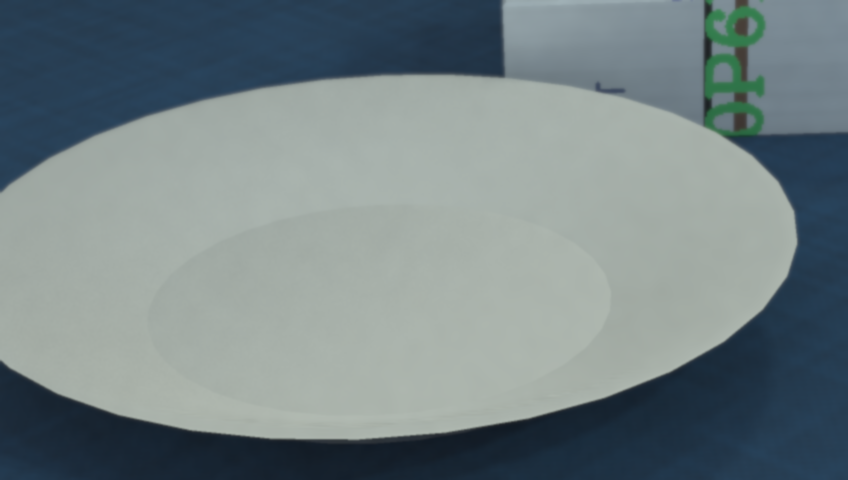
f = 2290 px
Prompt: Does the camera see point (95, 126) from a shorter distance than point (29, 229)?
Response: Nope

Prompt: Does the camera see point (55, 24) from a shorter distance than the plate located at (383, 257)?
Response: Nope

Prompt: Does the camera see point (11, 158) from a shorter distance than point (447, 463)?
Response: Nope

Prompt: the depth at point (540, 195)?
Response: 48.5 centimeters

